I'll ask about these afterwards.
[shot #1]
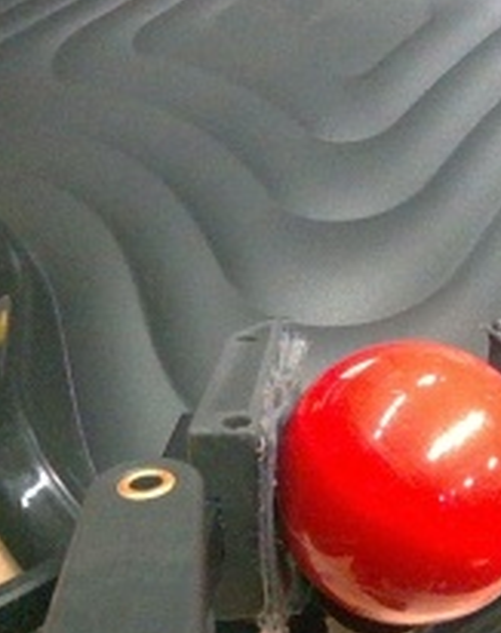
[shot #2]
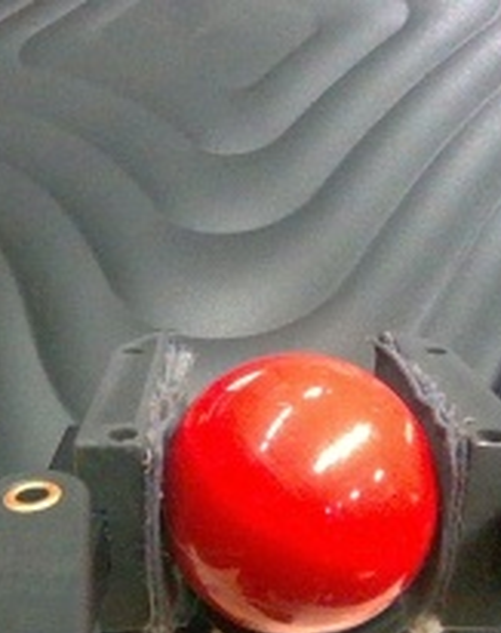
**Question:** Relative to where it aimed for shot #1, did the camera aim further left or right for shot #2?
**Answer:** right

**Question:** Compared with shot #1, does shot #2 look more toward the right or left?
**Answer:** right

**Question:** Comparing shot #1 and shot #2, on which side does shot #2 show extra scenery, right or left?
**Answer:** right

